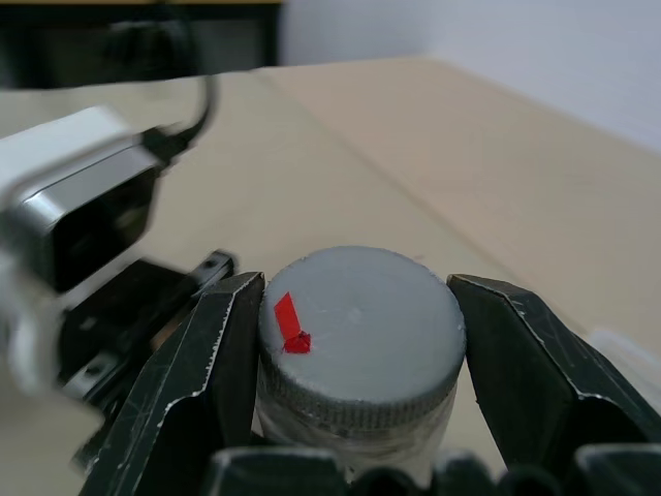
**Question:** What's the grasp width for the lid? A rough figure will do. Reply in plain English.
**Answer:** A gripper closing on the lid needs an opening of about 4 cm.

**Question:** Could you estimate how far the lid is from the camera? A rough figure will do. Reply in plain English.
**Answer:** In this image, the depth of the lid is roughly 9 cm.

